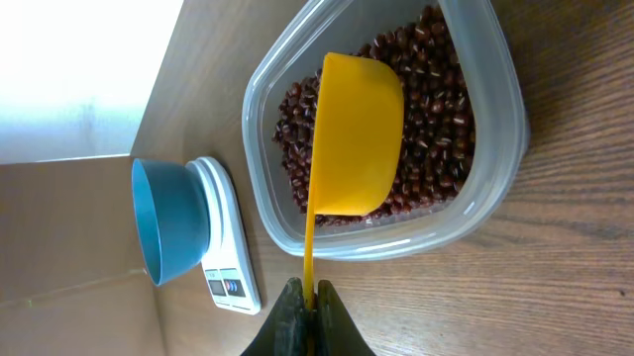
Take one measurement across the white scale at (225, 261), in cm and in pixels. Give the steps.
Actual size ~ 21.5 cm
Edge pixels: (202, 158), (237, 311)
Size in pixels = sqrt((237 - 202)**2 + (311 - 158)**2) = 157 px
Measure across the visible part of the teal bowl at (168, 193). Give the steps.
Actual size ~ 14.1 cm
Edge pixels: (163, 162), (180, 274)
Size in pixels = sqrt((180 - 163)**2 + (274 - 162)**2) = 113 px
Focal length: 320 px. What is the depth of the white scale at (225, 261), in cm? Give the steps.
Distance = focal length * actual size / size in pixels = 320 * 21.5 / 157 = 43.8 cm
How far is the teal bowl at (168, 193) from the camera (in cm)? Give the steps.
Distance = focal length * actual size / size in pixels = 320 * 14.1 / 113 = 39.9 cm
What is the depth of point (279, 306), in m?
0.07
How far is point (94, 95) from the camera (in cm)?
73.4
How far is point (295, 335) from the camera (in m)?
0.06
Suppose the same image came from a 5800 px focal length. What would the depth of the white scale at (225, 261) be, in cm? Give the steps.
Distance = focal length * actual size / size in pixels = 5800 * 21.5 / 157 = 794.3 cm
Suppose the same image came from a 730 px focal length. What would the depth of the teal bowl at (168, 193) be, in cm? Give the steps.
Distance = focal length * actual size / size in pixels = 730 * 14.1 / 113 = 91.1 cm
